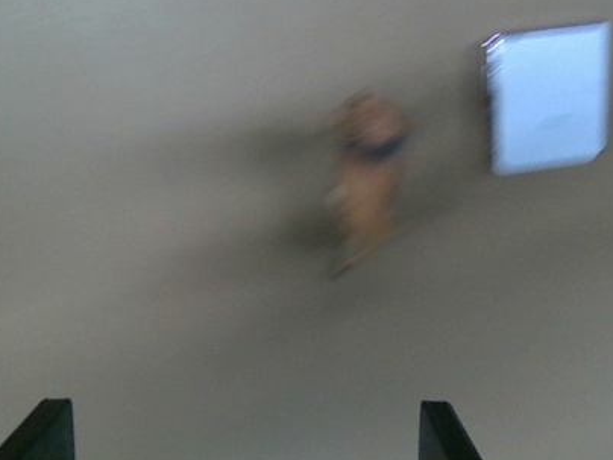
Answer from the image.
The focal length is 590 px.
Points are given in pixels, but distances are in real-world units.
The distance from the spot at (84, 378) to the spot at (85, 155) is 16 cm.
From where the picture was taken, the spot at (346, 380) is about 44 cm away.
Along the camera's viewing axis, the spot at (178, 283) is 40 cm out.
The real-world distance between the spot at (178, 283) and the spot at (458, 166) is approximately 20 cm.
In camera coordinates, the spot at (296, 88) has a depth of 36 cm.
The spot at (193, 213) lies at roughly 38 cm from the camera.
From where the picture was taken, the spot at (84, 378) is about 41 cm away.
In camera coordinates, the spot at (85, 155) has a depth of 36 cm.
